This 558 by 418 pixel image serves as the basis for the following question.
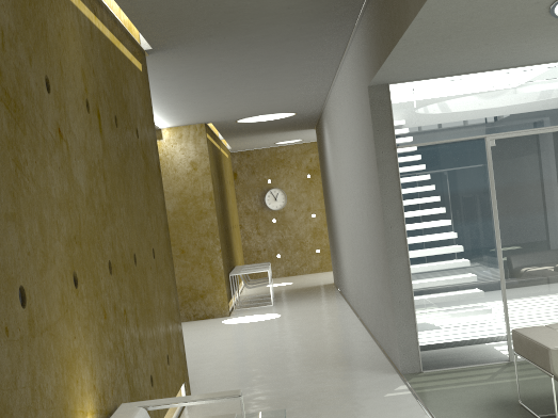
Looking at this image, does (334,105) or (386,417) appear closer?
(386,417)

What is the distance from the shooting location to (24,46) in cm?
446

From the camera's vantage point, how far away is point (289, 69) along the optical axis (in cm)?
1132

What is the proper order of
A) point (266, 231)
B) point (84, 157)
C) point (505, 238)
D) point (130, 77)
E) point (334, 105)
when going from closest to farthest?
point (84, 157)
point (130, 77)
point (505, 238)
point (334, 105)
point (266, 231)

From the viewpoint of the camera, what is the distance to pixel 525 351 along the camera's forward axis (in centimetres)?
672

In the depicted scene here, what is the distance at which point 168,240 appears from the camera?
8.92 metres

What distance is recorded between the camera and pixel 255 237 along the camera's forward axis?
78.6ft

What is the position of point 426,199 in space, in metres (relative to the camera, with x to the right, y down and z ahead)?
(1.36, -0.08, 8.86)

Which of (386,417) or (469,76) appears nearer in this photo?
(386,417)

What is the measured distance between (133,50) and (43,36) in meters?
3.46

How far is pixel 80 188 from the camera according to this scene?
528cm

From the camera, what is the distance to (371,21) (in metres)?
7.96

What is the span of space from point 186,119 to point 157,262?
7505 mm

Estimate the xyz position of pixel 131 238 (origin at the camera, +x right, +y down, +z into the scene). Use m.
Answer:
(-1.06, 0.21, 6.81)

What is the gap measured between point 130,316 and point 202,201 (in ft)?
31.9

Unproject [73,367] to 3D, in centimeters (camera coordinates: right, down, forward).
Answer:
(-100, 77, 452)

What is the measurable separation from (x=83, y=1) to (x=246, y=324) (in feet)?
29.2

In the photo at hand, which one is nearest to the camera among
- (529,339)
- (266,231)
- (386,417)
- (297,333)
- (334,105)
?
(529,339)

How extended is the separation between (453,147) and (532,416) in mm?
2989

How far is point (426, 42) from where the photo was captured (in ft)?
22.1

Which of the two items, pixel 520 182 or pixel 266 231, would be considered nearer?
pixel 520 182

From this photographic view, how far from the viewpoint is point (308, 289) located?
1944 cm

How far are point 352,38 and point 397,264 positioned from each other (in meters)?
2.42
